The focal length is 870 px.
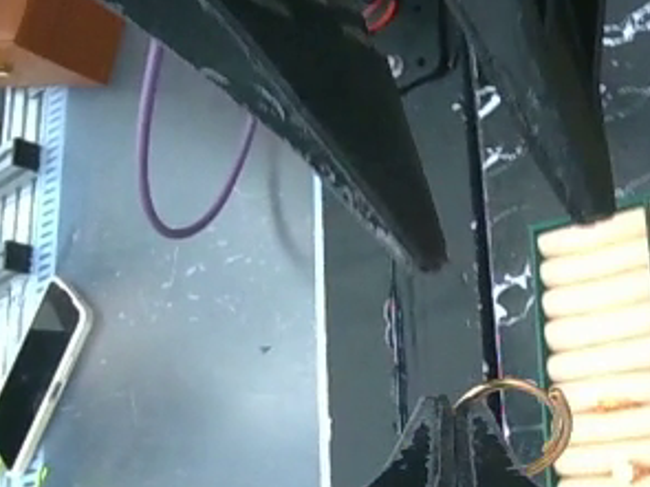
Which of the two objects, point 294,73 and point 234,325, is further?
point 234,325

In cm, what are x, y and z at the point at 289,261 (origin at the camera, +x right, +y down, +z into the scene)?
(-2.2, 1.3, 60.6)

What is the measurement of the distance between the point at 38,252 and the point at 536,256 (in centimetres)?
55.7

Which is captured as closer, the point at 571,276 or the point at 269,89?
the point at 269,89

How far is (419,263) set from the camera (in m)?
0.19

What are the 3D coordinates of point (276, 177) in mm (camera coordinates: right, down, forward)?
(-33, -47, 640)

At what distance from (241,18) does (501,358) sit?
1.123ft

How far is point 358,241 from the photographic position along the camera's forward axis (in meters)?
0.56

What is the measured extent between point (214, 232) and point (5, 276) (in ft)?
0.94

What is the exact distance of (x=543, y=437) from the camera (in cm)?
43.5

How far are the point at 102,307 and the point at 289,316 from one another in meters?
0.23

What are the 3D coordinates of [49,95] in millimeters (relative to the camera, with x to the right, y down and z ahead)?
(-268, -144, 921)

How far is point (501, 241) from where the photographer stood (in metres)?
0.49

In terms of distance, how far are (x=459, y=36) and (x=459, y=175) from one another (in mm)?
93

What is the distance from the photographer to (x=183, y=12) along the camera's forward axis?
160 millimetres

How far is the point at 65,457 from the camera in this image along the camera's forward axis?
0.75 metres

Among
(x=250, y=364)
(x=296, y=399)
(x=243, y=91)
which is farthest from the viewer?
(x=250, y=364)

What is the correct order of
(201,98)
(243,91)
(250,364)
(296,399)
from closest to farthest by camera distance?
(243,91) < (296,399) < (250,364) < (201,98)

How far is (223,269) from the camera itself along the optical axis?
0.66m

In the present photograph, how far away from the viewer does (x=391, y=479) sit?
0.346 feet

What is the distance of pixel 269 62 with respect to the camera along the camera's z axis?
164mm

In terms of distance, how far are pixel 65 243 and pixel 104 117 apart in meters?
0.12

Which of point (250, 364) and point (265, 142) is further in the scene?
point (265, 142)
